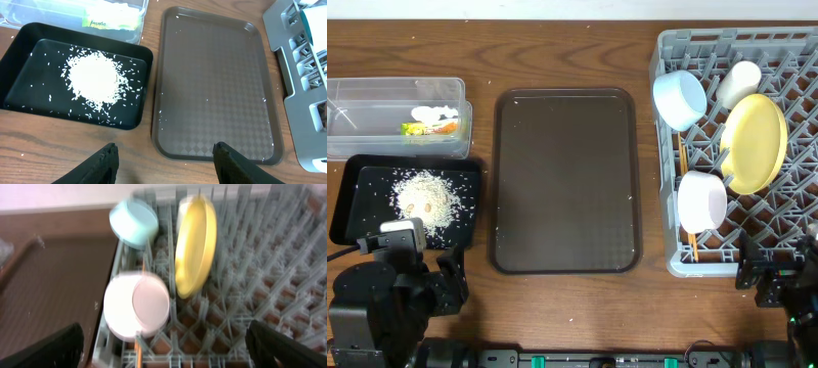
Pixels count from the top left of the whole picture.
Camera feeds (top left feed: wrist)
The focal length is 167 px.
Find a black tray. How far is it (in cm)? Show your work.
Position in the image: (21, 76)
Endpoints: (66, 119), (80, 32)
Size in the image = sqrt((80 - 66)^2 + (119 - 32)^2) = 88 px
Actual size ≈ 18.6 cm
Depth = focal length * actual size / size in the image = 167 * 18.6 / 88 = 35.3 cm
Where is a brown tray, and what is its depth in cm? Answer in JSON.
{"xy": [214, 76], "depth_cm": 42.0}
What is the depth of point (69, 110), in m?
0.325
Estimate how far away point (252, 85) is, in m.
0.434
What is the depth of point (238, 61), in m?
0.454
